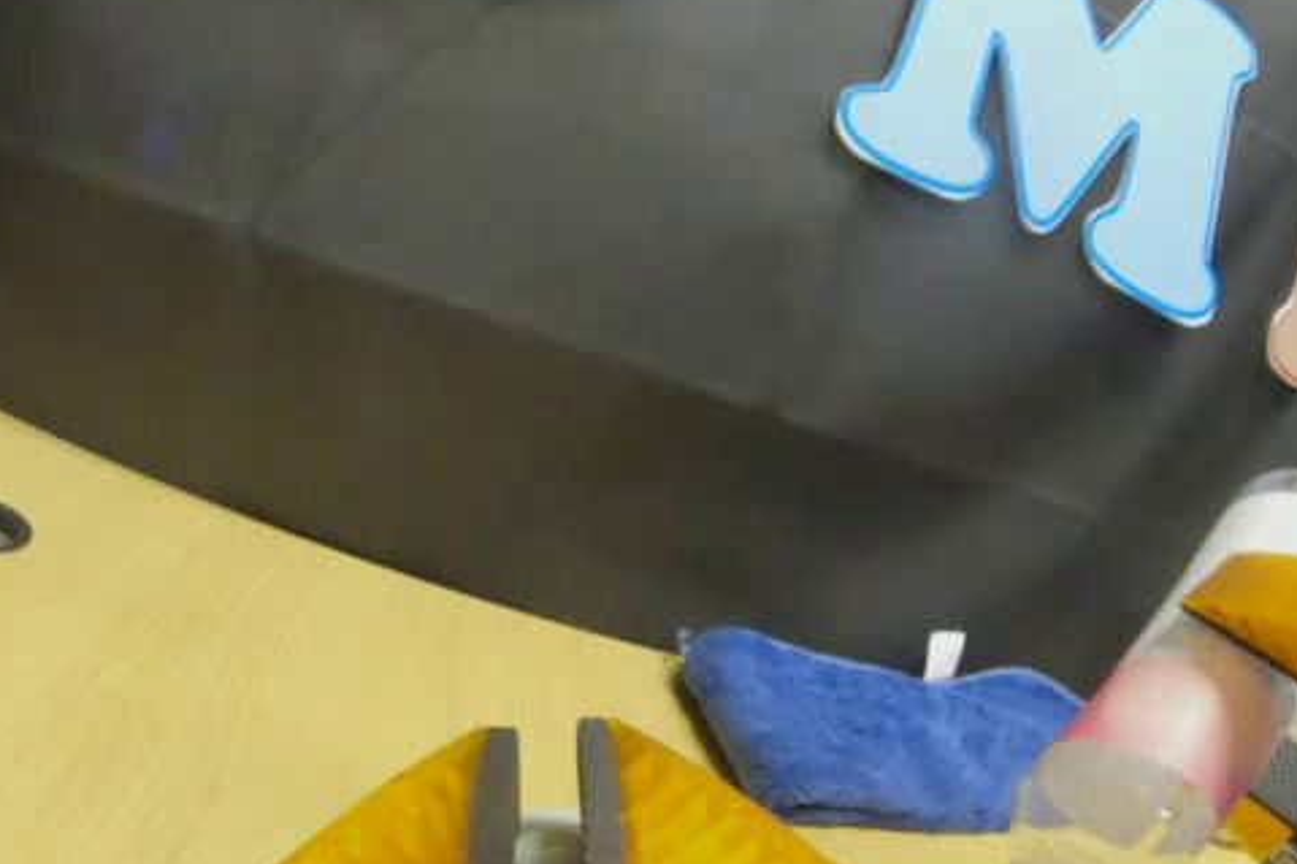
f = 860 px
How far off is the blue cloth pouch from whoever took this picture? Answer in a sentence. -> The depth of the blue cloth pouch is 39.4 cm.
